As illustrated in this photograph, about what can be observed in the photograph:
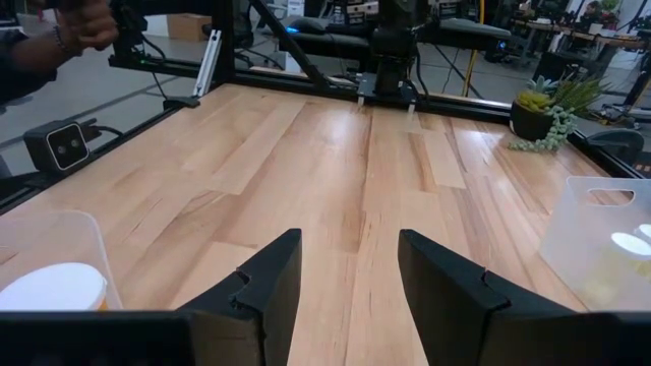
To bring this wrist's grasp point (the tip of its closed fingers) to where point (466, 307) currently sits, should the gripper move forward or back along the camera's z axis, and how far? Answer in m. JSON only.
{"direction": "back", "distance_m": 0.043}

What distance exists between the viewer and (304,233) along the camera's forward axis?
1.080 feet

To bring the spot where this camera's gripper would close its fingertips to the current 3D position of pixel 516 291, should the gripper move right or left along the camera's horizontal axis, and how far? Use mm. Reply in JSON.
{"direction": "right", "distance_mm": 28}

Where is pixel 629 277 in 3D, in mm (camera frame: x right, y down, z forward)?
(240, 71, 257)

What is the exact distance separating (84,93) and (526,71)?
16.014ft

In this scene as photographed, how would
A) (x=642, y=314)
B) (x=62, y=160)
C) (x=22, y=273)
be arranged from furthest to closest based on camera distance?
1. (x=62, y=160)
2. (x=22, y=273)
3. (x=642, y=314)

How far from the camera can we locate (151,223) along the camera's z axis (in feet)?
1.043

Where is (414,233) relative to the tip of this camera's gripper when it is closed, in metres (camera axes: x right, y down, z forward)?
(0.017, -0.004, -0.007)

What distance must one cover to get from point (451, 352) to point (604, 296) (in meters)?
0.294

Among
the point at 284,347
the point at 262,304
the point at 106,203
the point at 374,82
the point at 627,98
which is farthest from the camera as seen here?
the point at 627,98

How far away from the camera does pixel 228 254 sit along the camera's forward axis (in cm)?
29.4

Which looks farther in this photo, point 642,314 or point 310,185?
point 310,185

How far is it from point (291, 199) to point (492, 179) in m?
0.297

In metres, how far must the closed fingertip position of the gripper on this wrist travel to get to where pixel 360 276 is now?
0.191

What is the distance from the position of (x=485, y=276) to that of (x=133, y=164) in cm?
43.2

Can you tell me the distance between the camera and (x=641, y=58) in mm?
3486

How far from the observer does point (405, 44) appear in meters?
0.644

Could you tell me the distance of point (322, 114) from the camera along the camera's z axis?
0.633 meters

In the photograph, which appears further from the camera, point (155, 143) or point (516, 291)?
point (155, 143)

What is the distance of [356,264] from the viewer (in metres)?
0.299

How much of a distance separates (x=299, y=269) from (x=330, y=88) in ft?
2.189

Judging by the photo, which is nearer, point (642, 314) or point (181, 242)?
point (642, 314)

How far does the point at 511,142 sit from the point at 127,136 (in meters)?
0.638

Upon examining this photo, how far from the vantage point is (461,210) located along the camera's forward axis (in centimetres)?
39.3

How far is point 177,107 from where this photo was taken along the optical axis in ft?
1.923

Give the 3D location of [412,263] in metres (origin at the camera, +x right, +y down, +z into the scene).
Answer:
(0.025, 0.022, 0.093)

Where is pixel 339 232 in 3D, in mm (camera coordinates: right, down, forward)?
(16, 47, 336)
